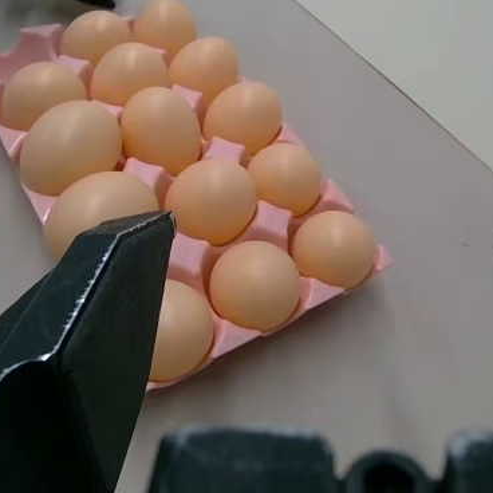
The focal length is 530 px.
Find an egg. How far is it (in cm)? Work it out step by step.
Location: (253, 284)
Endpoints: (209, 286), (299, 286)
Size in the image = 299 - 209 = 90 px
True size ~ 3.7 cm
Depth = focal length * true size / size in the image = 530 * 3.7 / 90 = 21.8 cm
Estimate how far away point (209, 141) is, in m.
0.28
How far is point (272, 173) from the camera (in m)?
0.26
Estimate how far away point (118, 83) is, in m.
0.28
